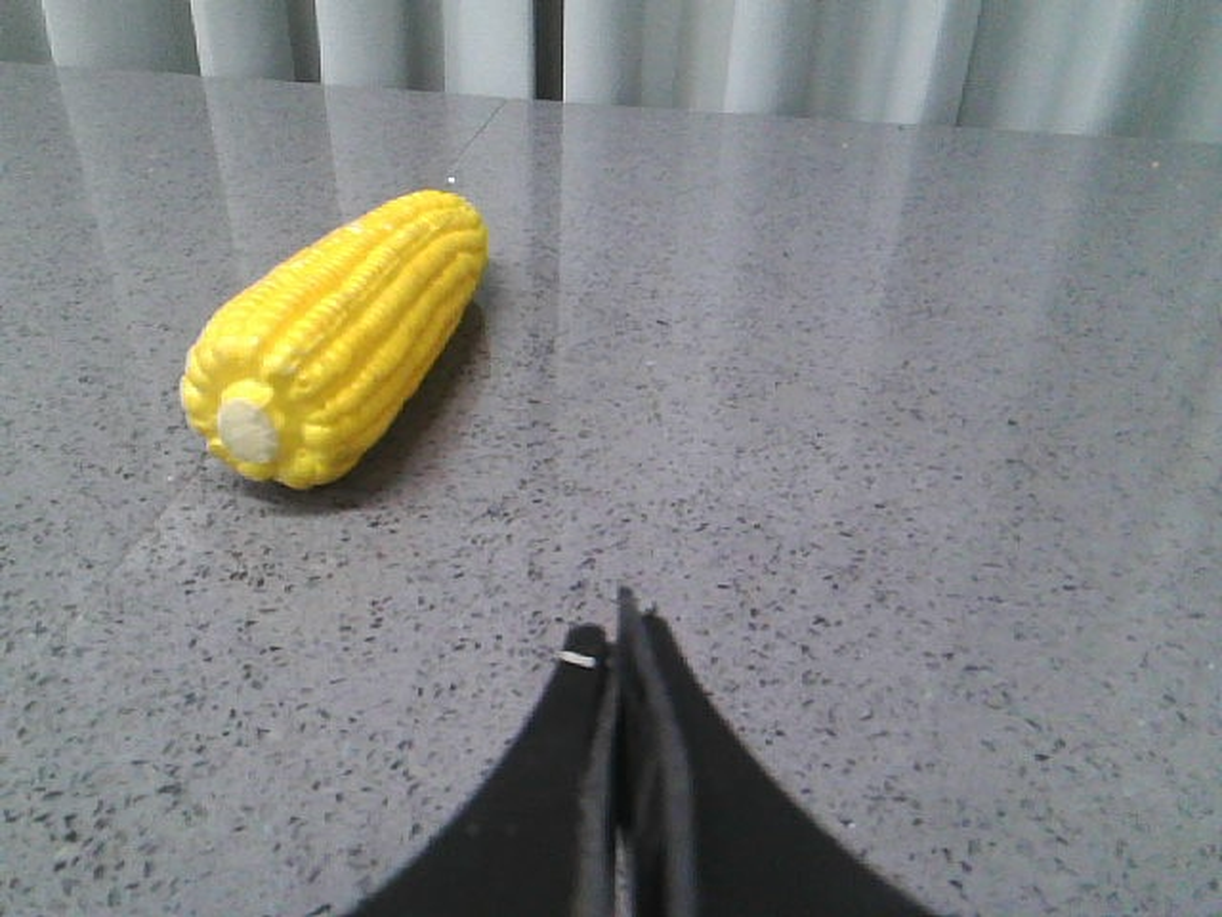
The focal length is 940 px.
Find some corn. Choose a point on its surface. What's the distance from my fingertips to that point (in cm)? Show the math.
Where the fingertips would meet: pixel (628, 694), depth ≈ 11.7 cm
Corn: pixel (302, 367), depth ≈ 22.4 cm
Forward = object depth − fingertip depth = 22.4 − 11.7 = 10.7 cm
Right of the fingertips ≈ -7.5 cm
Down from the fingertips ≈ -4.8 cm
Total distance = √(forward² + right² + down²) = √(10.7² + (-7.5)² + (-4.8)²) = 13.9 cm
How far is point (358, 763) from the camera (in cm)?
17.7
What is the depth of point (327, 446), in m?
0.231
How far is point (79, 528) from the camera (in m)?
0.233
